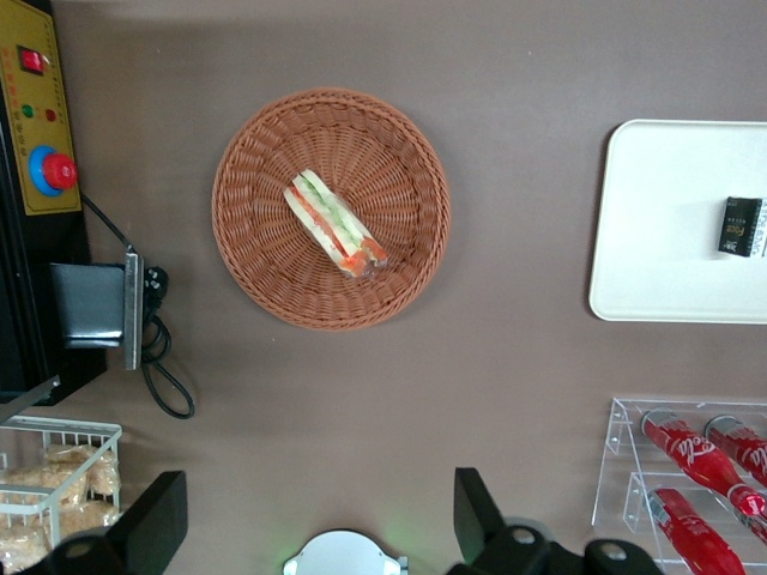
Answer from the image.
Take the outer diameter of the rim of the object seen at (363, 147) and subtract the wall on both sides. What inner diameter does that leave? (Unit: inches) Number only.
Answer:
11.0
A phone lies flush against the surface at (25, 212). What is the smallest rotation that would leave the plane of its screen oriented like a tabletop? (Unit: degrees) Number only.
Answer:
81
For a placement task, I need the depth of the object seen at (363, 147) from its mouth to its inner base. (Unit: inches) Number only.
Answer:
1.6
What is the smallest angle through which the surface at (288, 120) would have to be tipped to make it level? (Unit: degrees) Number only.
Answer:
49
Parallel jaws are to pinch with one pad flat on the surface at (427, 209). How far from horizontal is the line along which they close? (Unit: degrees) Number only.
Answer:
42
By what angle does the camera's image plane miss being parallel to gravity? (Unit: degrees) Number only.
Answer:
78
